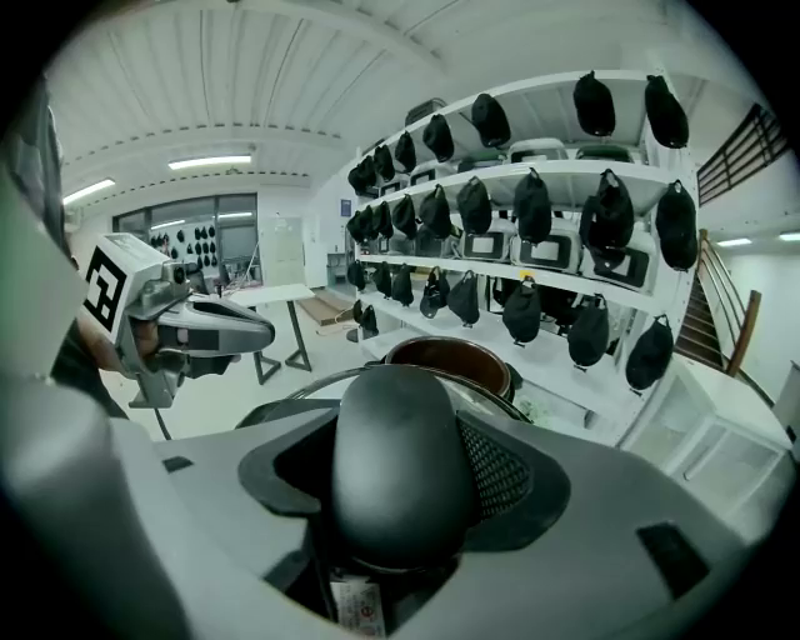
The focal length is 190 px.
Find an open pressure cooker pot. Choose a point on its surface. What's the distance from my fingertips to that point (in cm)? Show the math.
Where the fingertips would meet: at (385, 407), depth ≈ 10.7 cm
Open pressure cooker pot: at (450, 358), depth ≈ 42.0 cm
Ahead = object depth − fingertip depth = 42.0 − 10.7 = 31.3 cm
Right of the fingertips ≈ 12.9 cm
Down from the fingertips ≈ 3.7 cm
Total distance = √(ahead² + right² + down²) = √(31.3² + 12.9² + 3.7²) = 34.1 cm
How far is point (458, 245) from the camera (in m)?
1.079
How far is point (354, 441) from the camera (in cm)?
8.4
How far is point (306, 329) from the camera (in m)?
2.583
